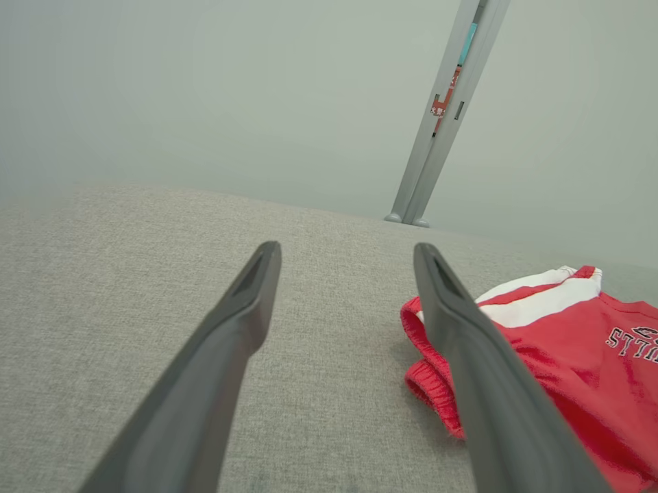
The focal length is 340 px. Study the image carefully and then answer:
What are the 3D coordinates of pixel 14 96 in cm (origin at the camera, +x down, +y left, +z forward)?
(-28.5, 59.9, 61.3)

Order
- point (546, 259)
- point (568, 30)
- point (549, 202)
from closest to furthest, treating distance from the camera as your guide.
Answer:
1. point (546, 259)
2. point (568, 30)
3. point (549, 202)

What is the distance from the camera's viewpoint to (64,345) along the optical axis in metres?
0.205

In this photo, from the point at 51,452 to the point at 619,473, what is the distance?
0.294m

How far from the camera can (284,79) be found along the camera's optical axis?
0.602 metres

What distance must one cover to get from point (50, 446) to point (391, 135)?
25.46 inches

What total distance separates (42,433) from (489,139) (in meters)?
0.753

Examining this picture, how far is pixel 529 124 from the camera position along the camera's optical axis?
0.647m

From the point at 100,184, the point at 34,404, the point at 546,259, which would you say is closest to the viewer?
the point at 34,404

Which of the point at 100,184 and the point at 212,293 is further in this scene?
the point at 100,184

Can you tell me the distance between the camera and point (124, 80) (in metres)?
0.601

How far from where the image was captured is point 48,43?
56.5 cm

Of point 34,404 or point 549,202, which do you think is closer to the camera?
point 34,404

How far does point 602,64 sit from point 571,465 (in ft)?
2.644

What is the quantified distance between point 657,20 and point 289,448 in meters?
0.878

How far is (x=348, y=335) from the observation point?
251mm

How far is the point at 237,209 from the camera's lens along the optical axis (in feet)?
1.265

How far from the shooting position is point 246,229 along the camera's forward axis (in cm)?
34.6

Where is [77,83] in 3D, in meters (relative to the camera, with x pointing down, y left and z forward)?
(-0.303, 0.465, 0.603)

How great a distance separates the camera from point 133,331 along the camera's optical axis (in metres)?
0.221

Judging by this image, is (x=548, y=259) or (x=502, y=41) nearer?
(x=548, y=259)

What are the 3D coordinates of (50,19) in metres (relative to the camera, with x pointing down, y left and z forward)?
(-0.390, 0.479, 0.545)

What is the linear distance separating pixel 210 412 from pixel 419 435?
6.96 inches
